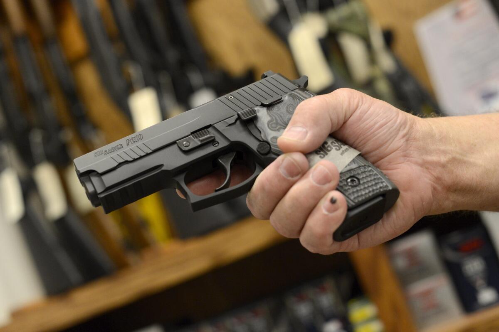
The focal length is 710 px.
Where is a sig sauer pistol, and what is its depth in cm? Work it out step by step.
Position in the image: (229, 146)
Endpoints: (77, 158), (396, 188)
Size in the image = √((396 − 77)² + (188 − 158)²) = 320 px
True size ≈ 21.5 cm
Depth = focal length × true size / size in the image = 710 × 21.5 / 320 = 47.7 cm
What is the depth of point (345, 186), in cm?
45.2
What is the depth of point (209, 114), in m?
0.493
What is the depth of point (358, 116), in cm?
48.4
